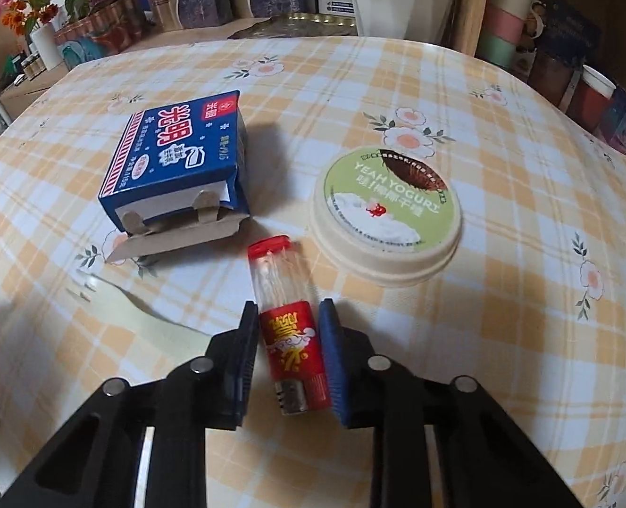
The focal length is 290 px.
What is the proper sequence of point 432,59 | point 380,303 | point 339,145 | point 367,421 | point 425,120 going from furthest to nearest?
point 432,59 > point 425,120 > point 339,145 > point 380,303 > point 367,421

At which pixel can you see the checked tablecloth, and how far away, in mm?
(524, 338), 123 mm

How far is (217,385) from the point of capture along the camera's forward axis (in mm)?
75

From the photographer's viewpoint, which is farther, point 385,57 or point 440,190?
point 385,57

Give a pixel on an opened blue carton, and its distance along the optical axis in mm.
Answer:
(175, 163), 129 mm

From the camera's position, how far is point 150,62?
30.6 centimetres

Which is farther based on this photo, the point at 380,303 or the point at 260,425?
the point at 380,303

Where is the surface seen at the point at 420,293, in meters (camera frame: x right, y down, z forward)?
(0.054, 0.020, 0.139)

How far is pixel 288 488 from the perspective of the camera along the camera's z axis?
0.304ft

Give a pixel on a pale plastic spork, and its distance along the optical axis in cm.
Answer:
[146, 319], 12.9 cm

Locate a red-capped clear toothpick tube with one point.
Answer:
(288, 314)

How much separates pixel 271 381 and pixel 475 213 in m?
0.154

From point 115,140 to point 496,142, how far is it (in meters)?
0.345

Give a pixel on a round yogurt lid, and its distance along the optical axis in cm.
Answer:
(387,215), 14.0 cm

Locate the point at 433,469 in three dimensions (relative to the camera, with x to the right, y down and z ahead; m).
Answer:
(0.055, 0.095, 0.093)

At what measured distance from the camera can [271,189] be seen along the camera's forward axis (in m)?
0.172

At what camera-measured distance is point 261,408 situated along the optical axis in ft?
0.365

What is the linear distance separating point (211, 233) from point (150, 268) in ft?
0.141

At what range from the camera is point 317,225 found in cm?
14.8

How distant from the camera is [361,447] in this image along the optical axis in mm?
103

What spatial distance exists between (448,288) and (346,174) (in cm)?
8.2

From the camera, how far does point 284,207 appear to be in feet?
0.539
